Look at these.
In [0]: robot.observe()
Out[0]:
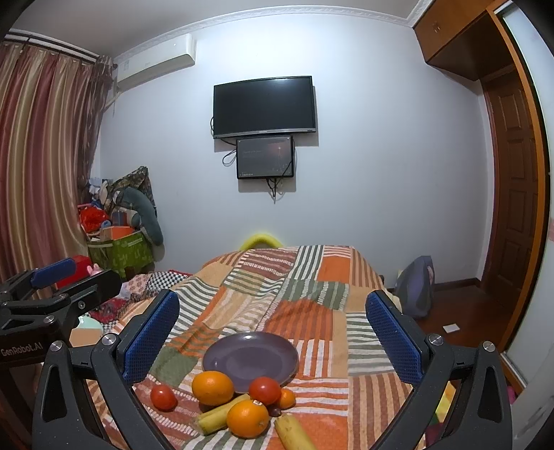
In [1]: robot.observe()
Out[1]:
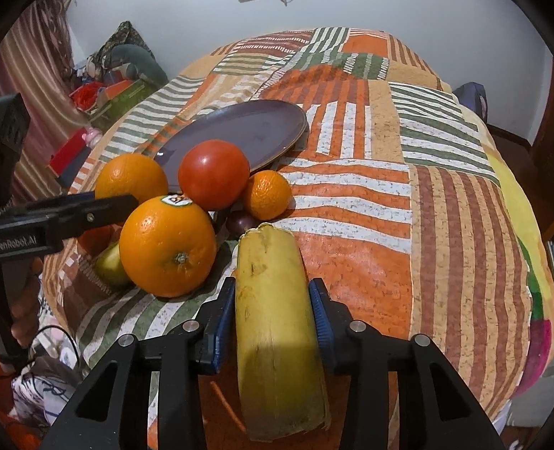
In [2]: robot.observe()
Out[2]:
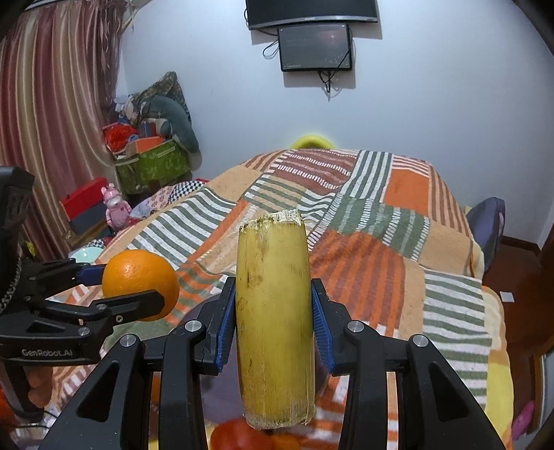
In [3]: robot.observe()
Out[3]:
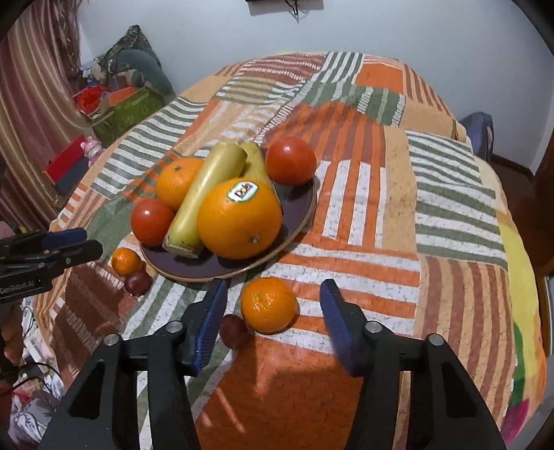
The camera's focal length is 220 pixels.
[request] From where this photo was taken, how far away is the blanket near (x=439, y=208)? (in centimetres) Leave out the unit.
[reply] 18.3
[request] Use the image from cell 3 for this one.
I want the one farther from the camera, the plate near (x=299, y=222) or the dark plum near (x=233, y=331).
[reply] plate
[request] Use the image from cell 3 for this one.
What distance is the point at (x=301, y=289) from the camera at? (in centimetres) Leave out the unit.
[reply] 15.4
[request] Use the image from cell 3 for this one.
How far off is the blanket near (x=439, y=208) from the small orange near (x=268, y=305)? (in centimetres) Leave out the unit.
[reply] 19.4
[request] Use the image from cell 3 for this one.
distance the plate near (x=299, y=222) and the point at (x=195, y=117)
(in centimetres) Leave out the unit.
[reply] 37.3
